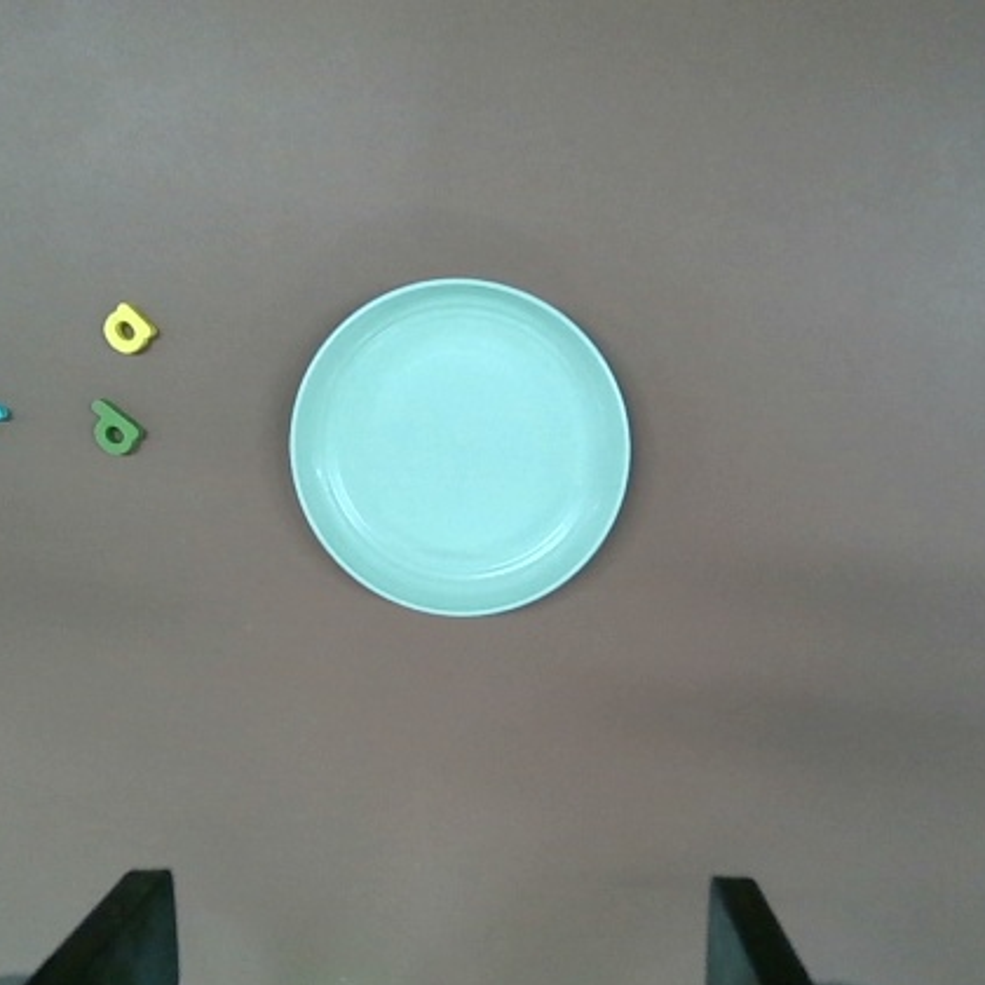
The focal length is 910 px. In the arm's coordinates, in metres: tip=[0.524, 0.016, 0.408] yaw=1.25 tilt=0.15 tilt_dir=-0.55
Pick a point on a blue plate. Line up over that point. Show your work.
Blue plate: pixel (460, 423)
Where the gripper would land: (506, 494)
Gap right in the image ≈ -0.027 m
Gap up in the image ≈ 0.044 m
Image right, in the arm's axes = (cos(yaw), sin(yaw)) = (cos(1.25), sin(1.25)) = (0.315, 0.949)
Image up, in the arm's axes = (-sin(yaw), cos(yaw)) = (-0.949, 0.315)
Move = gap right × image right + gap up × image up = -0.027 × (0.315, 0.949) + 0.044 × (-0.949, 0.315) = (-0.050, -0.012) m
Target = tip + move = (0.524, 0.016) + (-0.050, -0.012) = (0.474, 0.004) m
Length of the move = √((-0.050)² + (-0.012)²) = 0.051 m
Lined up before moving (within 0.02 m)? 0.051 ≥ 0.02, so no
